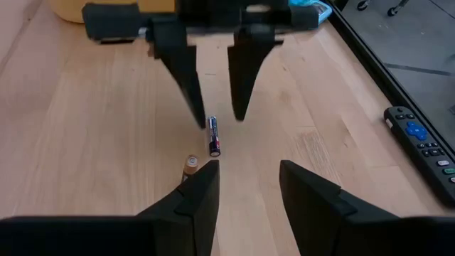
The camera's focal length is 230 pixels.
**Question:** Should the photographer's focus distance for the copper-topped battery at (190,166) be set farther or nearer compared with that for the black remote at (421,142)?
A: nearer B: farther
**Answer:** A: nearer

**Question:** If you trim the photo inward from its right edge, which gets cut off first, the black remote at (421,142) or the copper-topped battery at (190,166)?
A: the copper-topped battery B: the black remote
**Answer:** B: the black remote

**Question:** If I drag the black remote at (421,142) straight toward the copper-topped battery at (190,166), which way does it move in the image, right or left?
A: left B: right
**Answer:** A: left

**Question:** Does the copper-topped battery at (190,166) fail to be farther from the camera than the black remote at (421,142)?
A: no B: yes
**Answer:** B: yes

